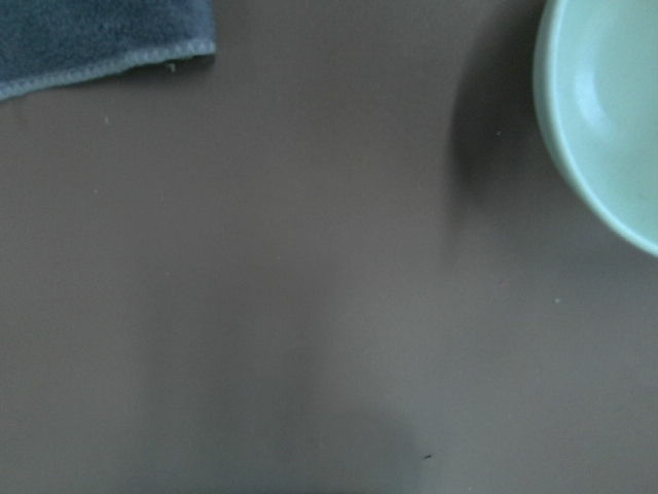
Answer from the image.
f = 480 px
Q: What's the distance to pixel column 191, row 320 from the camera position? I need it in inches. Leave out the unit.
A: 9.0
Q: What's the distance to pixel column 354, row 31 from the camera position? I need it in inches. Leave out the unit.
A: 7.5
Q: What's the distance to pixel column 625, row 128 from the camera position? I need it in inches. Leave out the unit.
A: 7.4
